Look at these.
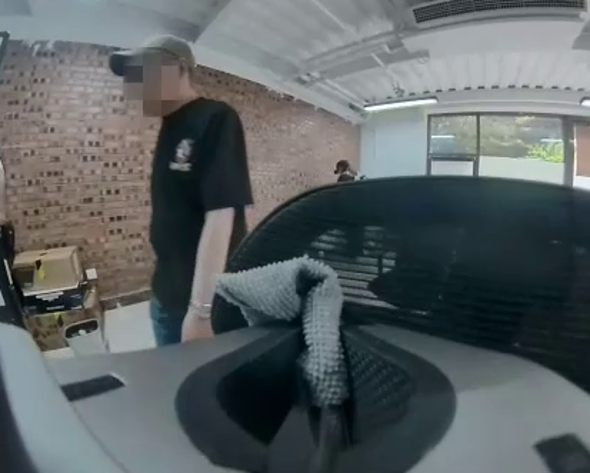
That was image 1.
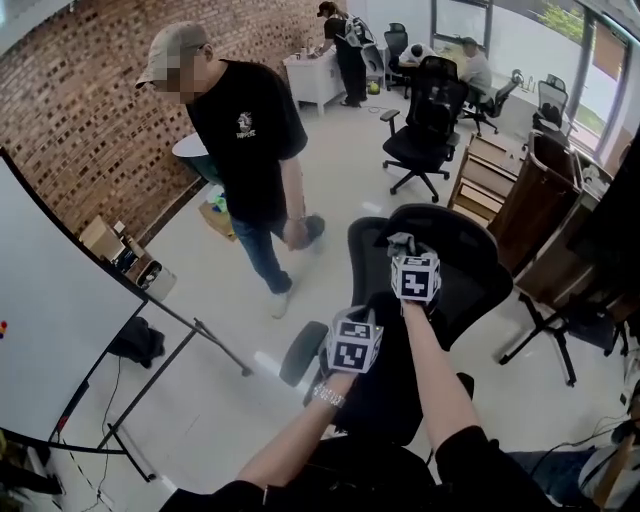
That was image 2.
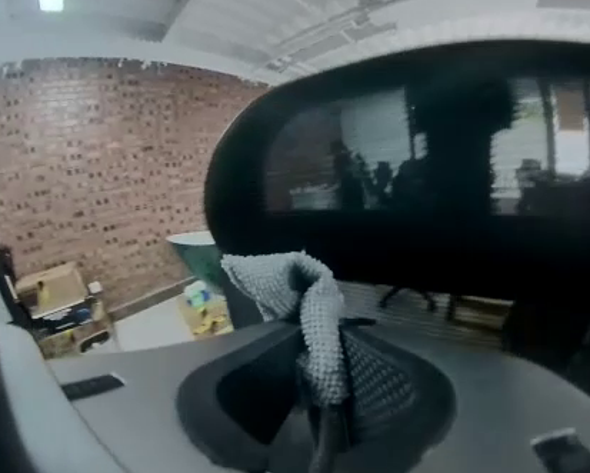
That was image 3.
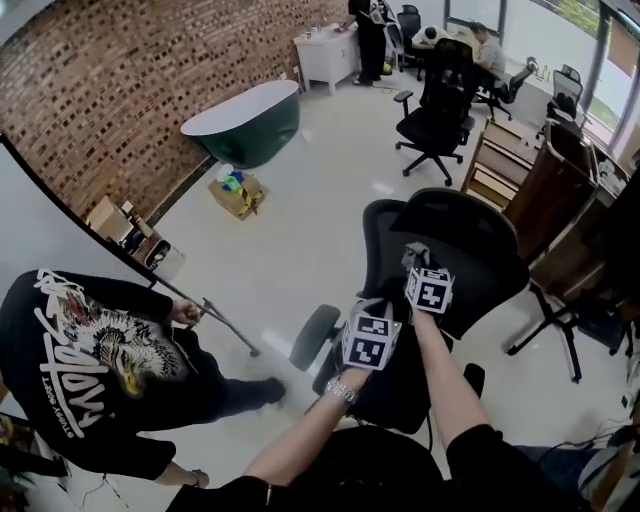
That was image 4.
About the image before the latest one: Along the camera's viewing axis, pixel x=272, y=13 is 1.59 metres out.
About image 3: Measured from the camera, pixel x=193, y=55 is 1.84 metres away.
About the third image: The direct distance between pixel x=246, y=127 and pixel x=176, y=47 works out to 2.79 metres.
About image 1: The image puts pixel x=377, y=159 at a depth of 4.04 metres.
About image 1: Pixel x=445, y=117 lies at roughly 3.01 metres from the camera.
